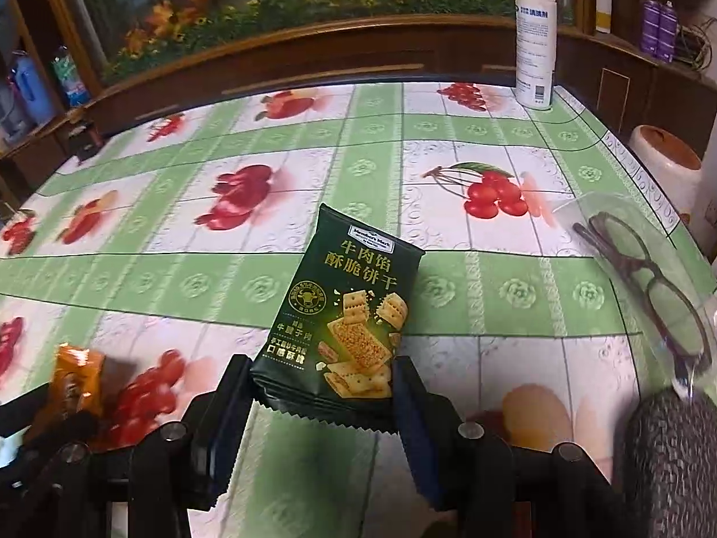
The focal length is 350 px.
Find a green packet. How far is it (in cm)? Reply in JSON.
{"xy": [324, 363], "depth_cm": 11.2}
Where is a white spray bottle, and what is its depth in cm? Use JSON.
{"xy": [538, 15], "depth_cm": 22.5}
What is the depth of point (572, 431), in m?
0.118
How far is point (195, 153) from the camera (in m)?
0.365
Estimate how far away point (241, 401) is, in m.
0.096
